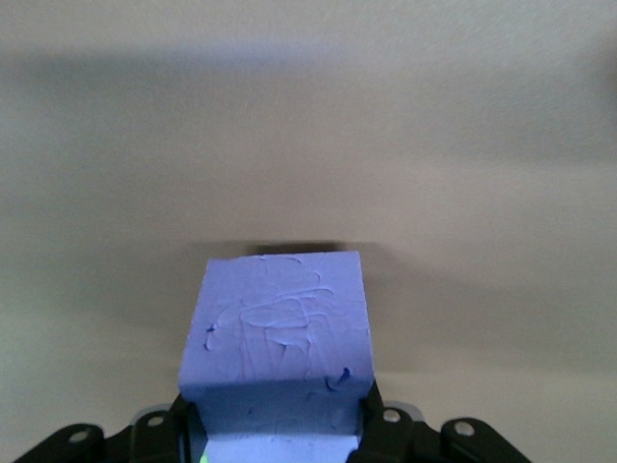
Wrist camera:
Question: Determine whether the purple block at [284, 341] is located at a distance greater than 6 cm from the camera. Return a boolean.
Answer: True

Question: Depth of the surface at [114, 337] from the viewer?
Answer: Roughly 22.2 cm

Question: Which is closer to where the photo was taken from, the surface at [364, 112] or the surface at [444, 453]?
Answer: The surface at [444, 453]

Question: The surface at [107, 87] — depth?
Answer: Roughly 15.7 cm

